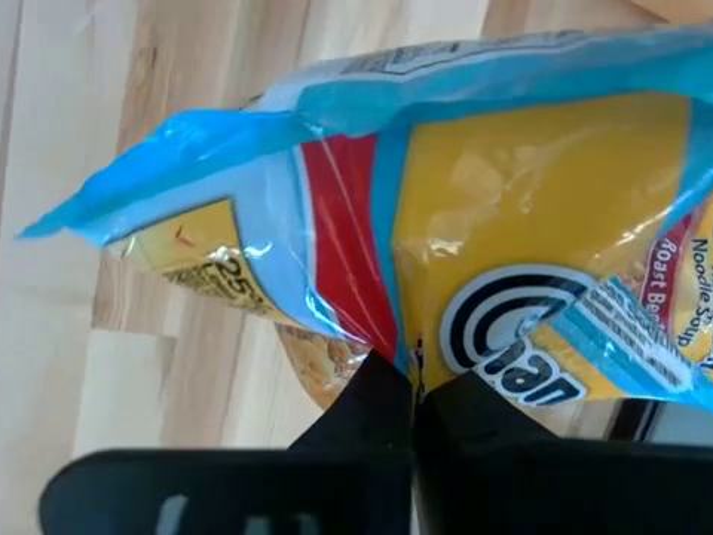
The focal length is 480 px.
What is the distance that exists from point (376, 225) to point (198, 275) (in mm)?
34

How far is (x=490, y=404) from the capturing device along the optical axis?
2.77 inches

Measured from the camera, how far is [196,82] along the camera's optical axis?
236 mm

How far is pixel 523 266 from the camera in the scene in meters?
0.072

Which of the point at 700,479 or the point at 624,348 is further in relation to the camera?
the point at 624,348

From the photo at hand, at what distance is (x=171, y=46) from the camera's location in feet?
0.748

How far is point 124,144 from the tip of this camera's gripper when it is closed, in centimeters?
19.1

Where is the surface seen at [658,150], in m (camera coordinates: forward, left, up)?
(0.065, -0.041, 0.016)

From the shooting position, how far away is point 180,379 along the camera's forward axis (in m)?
0.274

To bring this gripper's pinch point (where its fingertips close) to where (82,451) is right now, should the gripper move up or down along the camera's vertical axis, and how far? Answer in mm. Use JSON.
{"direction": "down", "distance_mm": 84}

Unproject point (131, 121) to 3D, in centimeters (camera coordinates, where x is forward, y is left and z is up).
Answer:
(23.1, 10.9, 7.1)

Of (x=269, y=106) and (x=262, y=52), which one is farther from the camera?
(x=262, y=52)

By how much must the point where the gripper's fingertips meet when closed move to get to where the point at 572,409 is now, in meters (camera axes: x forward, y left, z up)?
(0.274, -0.163, -0.094)

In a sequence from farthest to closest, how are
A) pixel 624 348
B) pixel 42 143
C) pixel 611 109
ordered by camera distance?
pixel 42 143, pixel 624 348, pixel 611 109

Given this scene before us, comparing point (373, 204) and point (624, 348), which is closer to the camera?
point (373, 204)

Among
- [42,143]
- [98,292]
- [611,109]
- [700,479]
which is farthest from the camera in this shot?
[98,292]

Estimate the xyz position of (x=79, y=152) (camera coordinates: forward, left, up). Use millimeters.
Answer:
(227, 132, 55)

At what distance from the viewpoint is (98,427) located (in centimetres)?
26.6

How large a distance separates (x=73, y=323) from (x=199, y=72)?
143mm

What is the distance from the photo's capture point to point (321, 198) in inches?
2.90

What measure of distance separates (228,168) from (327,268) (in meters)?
0.023

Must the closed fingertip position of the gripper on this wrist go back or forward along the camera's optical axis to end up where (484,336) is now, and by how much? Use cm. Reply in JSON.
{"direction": "back", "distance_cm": 3.3}

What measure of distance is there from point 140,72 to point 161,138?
175mm

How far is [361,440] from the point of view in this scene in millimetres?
60

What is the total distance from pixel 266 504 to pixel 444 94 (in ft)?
0.185

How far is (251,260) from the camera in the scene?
0.260 ft
